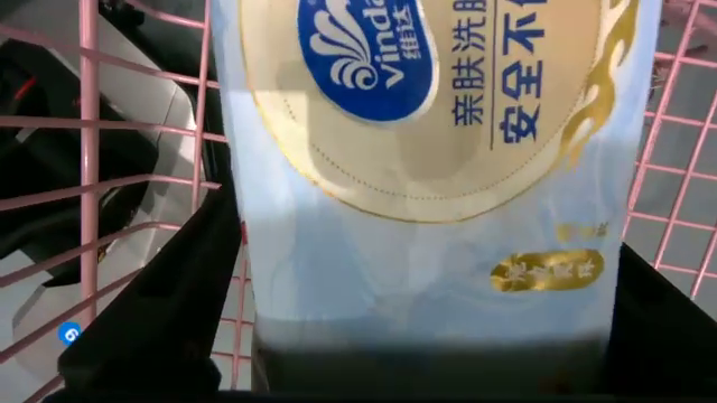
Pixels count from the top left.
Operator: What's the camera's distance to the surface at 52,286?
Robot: About 0.650 metres
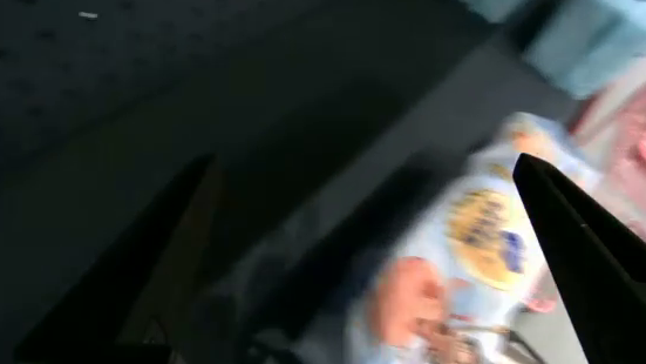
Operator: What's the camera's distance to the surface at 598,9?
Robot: About 0.392 metres
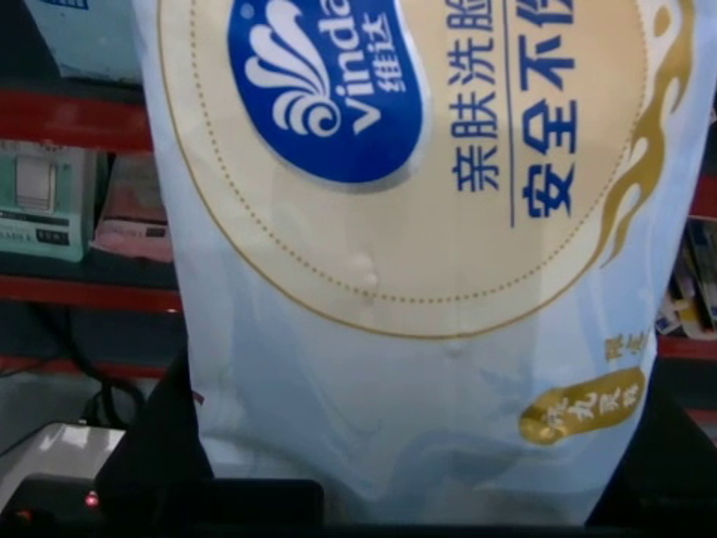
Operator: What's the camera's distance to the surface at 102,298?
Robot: About 0.732 metres
